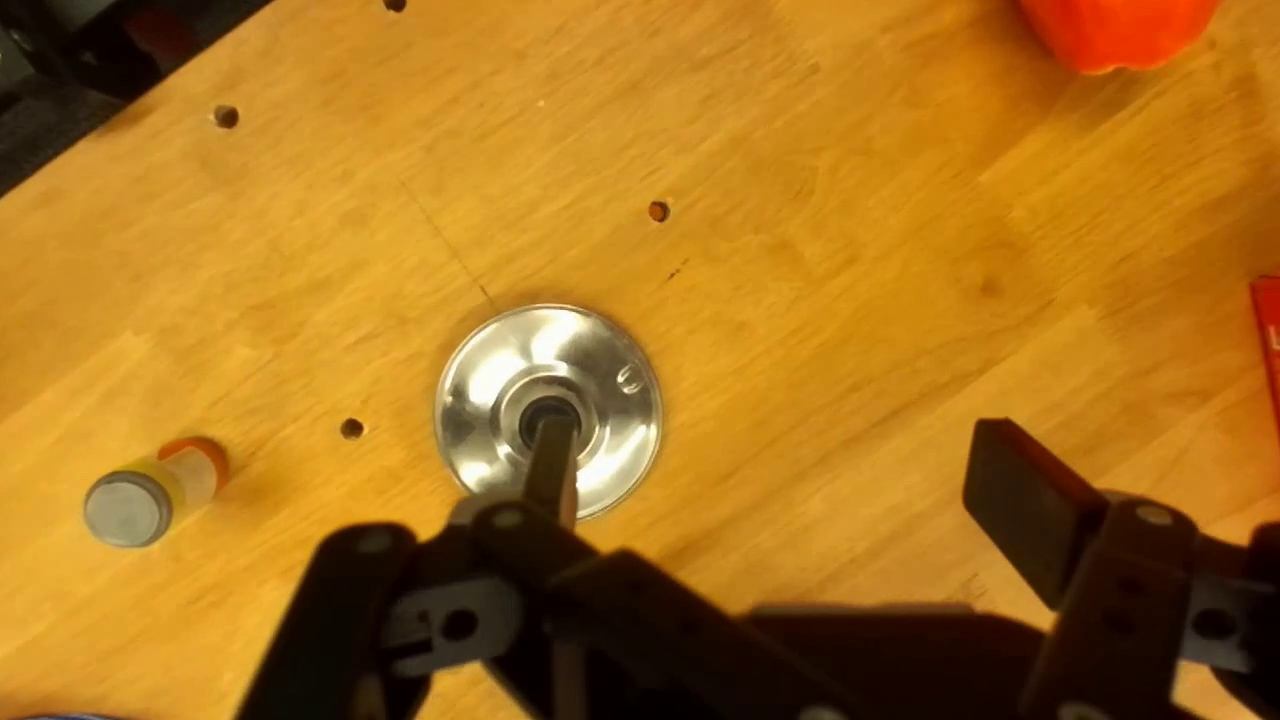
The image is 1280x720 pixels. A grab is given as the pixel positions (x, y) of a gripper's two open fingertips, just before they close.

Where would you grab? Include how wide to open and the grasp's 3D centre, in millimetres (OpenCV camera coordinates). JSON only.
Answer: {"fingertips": [[134, 429], [210, 538]], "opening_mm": 50, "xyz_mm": [-180, 47, 282]}

